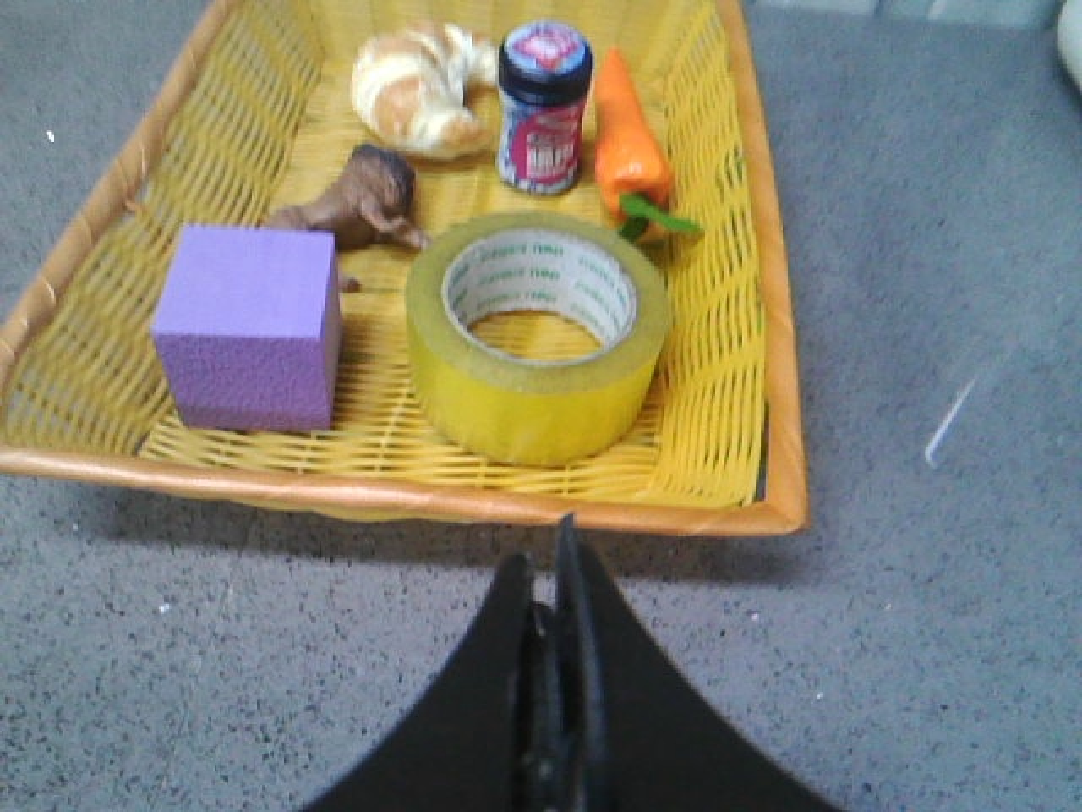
Q: Which word wrongly describes where the tape is relative to the purple sponge block at column 245, row 330, left or right?
A: Left
Q: To decrease the gap between the purple sponge block at column 245, row 330 and the tape by moving only the purple sponge block at column 245, row 330, do I sweep it left or right in the image?
A: Right
Q: When adding a border on one side to centre the brown basket at column 249, row 127, which side is left without a border, right or left?
A: Right
